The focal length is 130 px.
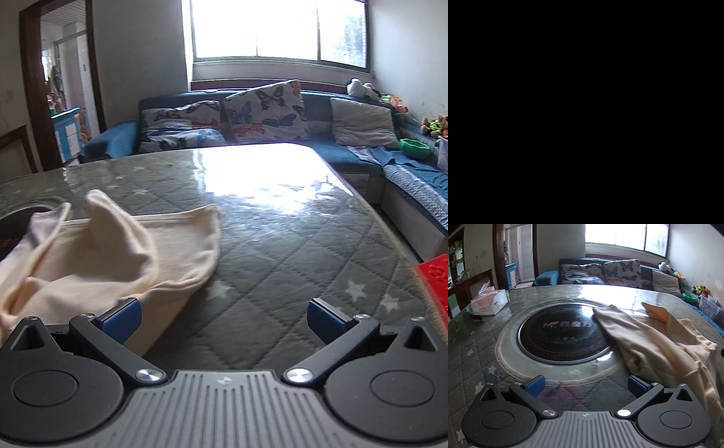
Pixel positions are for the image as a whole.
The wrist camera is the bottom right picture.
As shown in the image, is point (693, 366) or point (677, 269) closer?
point (693, 366)

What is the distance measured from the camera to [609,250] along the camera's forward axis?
2067 mm

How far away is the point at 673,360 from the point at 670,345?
29 mm

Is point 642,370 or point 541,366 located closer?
point 642,370

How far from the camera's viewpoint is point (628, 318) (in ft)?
0.984

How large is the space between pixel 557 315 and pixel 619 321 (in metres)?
0.157

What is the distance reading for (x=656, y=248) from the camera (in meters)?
2.016

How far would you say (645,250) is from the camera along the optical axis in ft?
6.846

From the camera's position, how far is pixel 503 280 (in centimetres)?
186.5

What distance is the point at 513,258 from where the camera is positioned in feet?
9.544

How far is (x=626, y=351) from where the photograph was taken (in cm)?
21.1

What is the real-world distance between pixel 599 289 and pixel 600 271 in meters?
1.481

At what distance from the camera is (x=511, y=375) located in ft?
0.578

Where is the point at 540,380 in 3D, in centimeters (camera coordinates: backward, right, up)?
(-11.9, -4.5, -3.5)

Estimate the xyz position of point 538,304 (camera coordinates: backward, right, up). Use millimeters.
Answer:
(-373, -152, 131)

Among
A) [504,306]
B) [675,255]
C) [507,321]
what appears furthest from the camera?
[675,255]

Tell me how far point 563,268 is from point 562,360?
72.14 inches

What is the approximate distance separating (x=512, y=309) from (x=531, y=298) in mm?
90

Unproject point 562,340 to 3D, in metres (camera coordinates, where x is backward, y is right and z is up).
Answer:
(-0.249, -0.046, 0.010)

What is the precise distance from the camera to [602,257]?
6.418 feet

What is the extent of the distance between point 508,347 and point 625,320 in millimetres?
267

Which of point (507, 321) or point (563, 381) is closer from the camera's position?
point (563, 381)

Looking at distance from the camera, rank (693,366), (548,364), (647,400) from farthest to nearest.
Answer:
(548,364)
(693,366)
(647,400)
